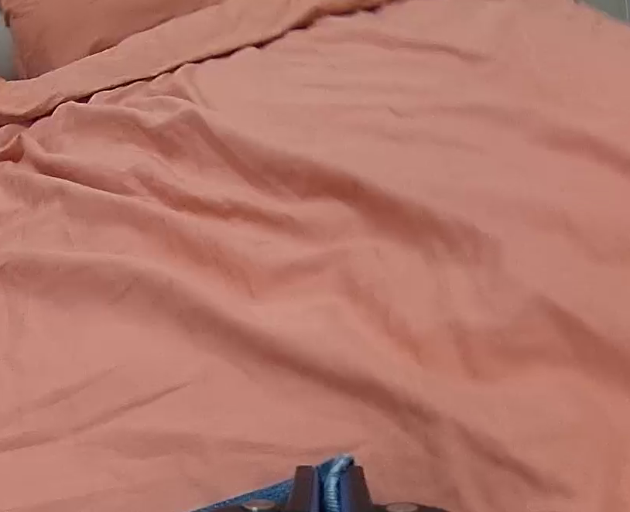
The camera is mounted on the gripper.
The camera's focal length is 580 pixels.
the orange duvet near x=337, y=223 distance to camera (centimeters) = 27.2
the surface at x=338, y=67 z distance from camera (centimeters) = 46.0
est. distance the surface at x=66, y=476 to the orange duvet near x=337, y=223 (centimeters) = 16.4
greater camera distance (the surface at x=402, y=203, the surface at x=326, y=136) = surface at x=326, y=136
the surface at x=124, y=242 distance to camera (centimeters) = 31.7
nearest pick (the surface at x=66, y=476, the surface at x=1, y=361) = surface at x=66, y=476
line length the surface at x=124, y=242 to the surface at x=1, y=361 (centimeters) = 9.6
